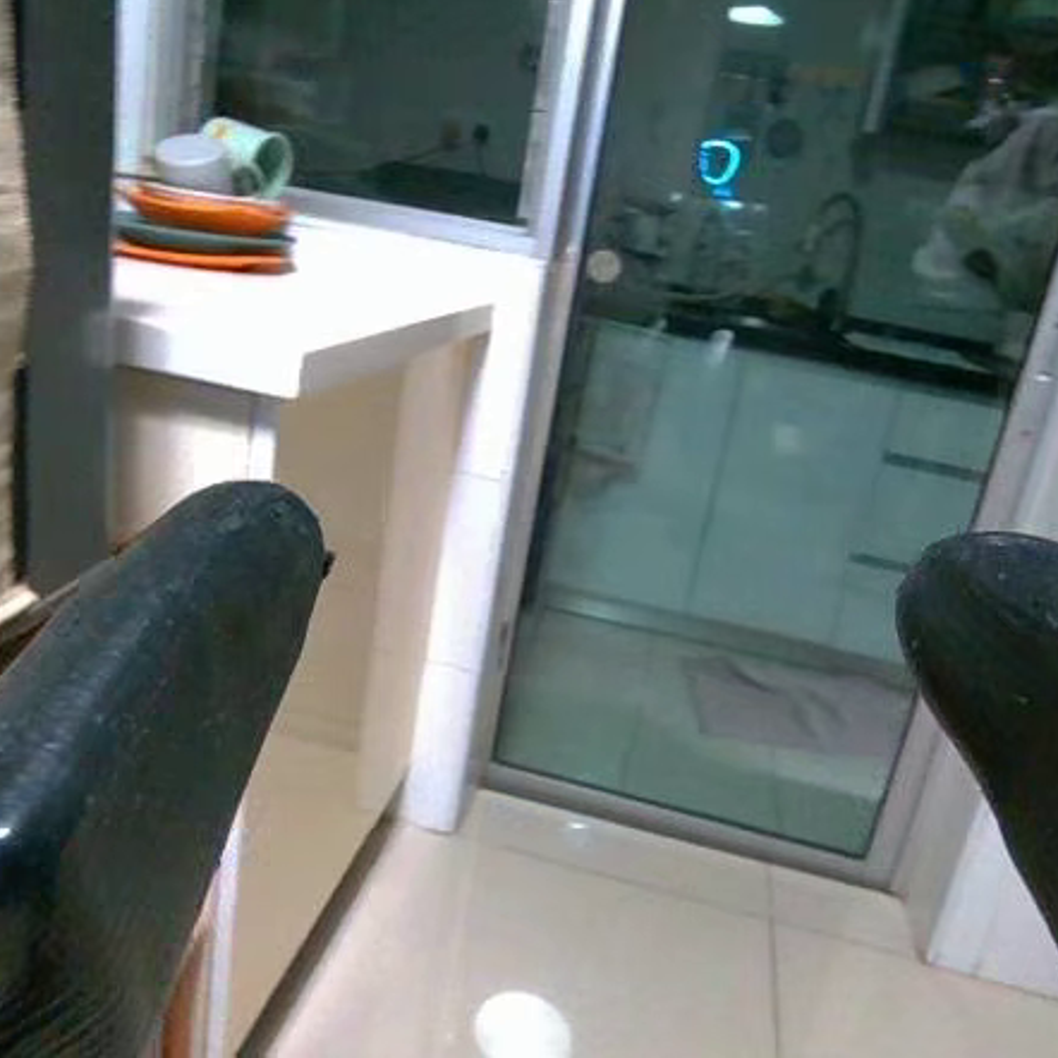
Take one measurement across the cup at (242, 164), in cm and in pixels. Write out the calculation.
Physical span: about 6.7 cm
Edge pixels: (235, 189), (254, 127)
Span in the image = sqrt((254 - 235)^2 + (189 - 127)^2) = 65 px
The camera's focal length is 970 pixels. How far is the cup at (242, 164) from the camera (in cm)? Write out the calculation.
Distance = focal length * physical span / span in the image = 970 * 6.7 / 65 = 100.0 cm
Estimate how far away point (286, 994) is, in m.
1.01
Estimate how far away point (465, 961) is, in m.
1.11
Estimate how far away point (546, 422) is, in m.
1.18
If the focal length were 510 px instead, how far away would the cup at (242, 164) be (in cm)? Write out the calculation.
Distance = focal length * physical span / span in the image = 510 * 6.7 / 65 = 52.6 cm
